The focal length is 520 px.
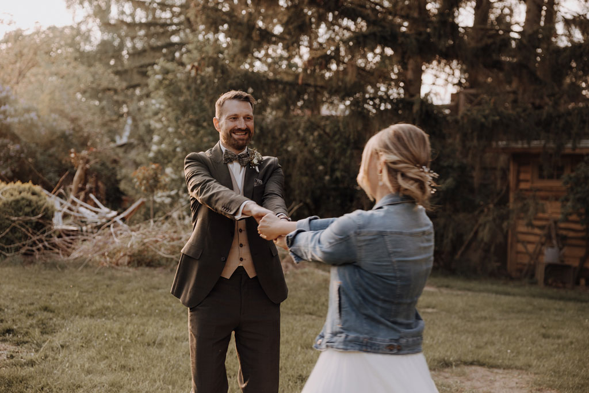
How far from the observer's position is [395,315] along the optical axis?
2.00m

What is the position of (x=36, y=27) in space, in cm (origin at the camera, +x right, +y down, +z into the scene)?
(-1077, -706, 2183)

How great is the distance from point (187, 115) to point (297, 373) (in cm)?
1037

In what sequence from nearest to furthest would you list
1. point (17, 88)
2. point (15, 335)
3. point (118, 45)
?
point (15, 335), point (17, 88), point (118, 45)

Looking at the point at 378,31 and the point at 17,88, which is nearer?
the point at 378,31

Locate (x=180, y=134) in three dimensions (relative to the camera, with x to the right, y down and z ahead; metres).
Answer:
(-3.02, -1.64, 13.89)

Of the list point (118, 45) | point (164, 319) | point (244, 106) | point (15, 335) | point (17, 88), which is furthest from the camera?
point (118, 45)

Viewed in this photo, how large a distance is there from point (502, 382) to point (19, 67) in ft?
68.0

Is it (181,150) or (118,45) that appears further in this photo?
(118,45)

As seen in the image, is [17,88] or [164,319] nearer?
[164,319]

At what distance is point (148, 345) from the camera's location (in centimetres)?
527

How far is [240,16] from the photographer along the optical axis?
10766mm

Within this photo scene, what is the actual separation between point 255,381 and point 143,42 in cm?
2262

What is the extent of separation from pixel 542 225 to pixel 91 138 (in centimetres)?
1478

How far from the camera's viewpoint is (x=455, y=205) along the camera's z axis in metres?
13.1

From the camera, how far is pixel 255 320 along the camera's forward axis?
9.78 feet

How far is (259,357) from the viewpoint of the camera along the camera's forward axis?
3.00 metres

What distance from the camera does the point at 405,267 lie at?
195 cm

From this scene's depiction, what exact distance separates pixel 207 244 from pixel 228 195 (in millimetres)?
368

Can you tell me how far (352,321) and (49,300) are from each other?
18.2 feet

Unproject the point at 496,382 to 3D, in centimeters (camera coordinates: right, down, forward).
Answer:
(189, 174, 490)

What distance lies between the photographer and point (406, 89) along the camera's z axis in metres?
11.6

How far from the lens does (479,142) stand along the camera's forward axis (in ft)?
34.1
